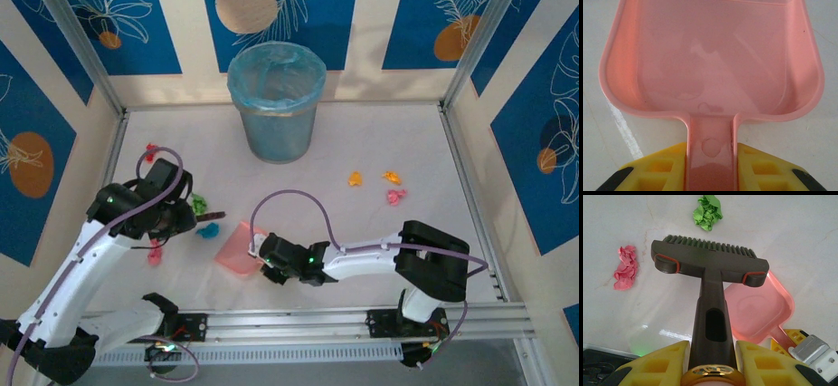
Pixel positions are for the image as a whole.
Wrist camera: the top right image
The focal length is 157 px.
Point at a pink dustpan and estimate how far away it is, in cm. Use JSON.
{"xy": [710, 59], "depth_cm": 13.2}
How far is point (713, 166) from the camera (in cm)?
7.4
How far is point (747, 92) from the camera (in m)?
0.13
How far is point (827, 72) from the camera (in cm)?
13.4
